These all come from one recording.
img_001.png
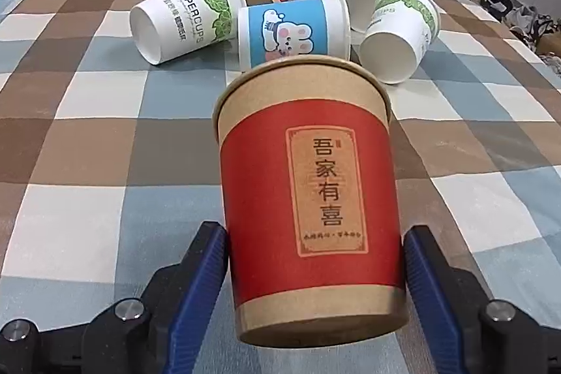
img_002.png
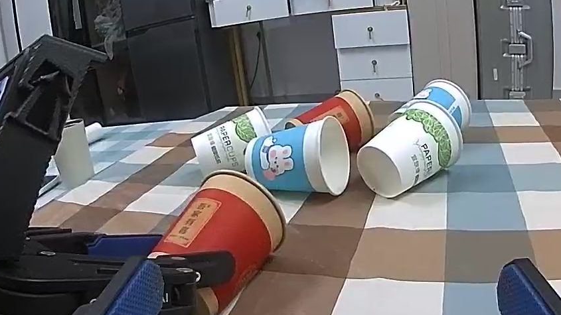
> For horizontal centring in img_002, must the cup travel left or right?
left
